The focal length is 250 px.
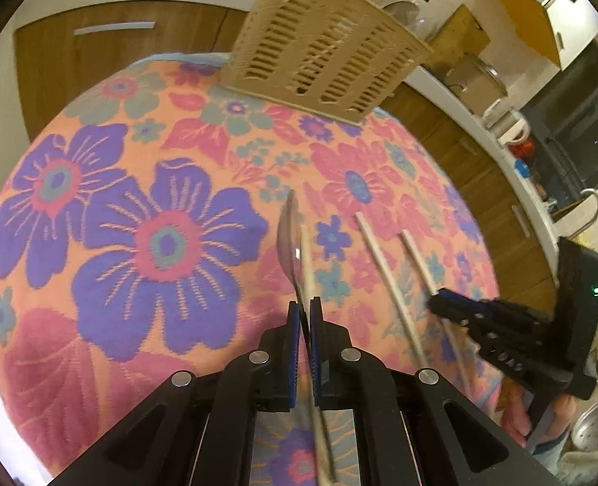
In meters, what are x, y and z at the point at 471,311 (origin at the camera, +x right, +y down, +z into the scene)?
(0.141, 0.056, 0.162)

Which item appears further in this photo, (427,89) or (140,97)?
(427,89)

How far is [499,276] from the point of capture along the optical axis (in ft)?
2.58

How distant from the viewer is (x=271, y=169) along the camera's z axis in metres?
0.18

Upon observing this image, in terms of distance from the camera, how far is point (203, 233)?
0.14 meters

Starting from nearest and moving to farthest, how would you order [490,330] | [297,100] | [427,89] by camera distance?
[490,330] → [297,100] → [427,89]

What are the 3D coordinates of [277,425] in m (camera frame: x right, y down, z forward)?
(-0.012, 0.095, 0.103)

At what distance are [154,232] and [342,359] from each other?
11.3cm

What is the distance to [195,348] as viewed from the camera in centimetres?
10.5

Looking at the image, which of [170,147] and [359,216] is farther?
[359,216]

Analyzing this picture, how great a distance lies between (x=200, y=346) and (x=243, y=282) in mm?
43

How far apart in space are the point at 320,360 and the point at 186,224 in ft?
0.34

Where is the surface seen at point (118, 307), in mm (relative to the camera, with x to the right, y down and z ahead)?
(-88, 31, 94)

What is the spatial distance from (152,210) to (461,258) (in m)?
0.33

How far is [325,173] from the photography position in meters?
0.21

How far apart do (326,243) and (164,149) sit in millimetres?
133

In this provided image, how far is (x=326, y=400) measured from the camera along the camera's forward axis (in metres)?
0.06

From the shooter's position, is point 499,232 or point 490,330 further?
point 499,232

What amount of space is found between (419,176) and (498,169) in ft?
2.63

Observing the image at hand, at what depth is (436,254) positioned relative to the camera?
24.3 cm

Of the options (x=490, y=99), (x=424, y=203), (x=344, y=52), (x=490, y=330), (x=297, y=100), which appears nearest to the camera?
(x=490, y=330)

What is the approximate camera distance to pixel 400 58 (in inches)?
7.63

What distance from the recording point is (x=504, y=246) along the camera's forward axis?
2.486 ft
